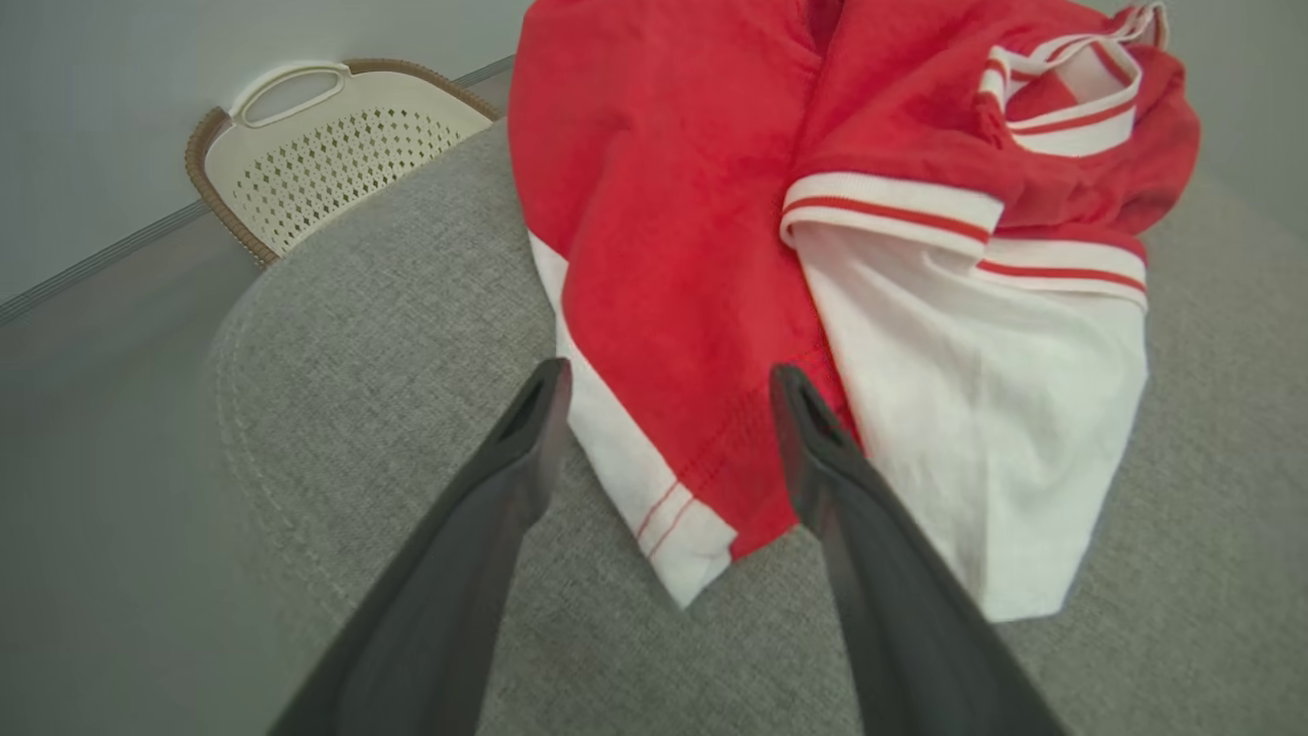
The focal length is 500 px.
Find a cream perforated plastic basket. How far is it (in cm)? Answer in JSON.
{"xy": [283, 170], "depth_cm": 43.1}
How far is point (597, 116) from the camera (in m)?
0.169
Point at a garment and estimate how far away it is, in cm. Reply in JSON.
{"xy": [846, 187], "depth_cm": 13.9}
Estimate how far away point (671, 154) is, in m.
0.164
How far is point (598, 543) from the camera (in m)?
0.130
